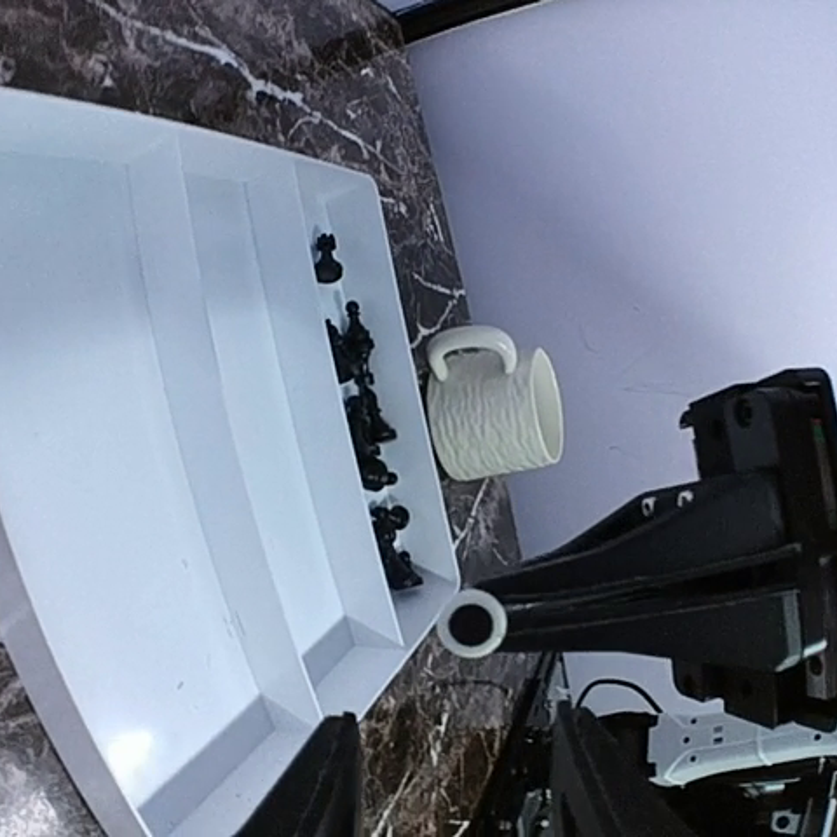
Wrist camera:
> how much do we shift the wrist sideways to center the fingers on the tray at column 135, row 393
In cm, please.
Just about 12.1 cm left.
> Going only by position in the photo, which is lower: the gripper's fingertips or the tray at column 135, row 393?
In the photo, the gripper's fingertips appear lower than the tray at column 135, row 393.
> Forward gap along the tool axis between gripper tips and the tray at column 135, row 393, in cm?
About 13.1 cm.
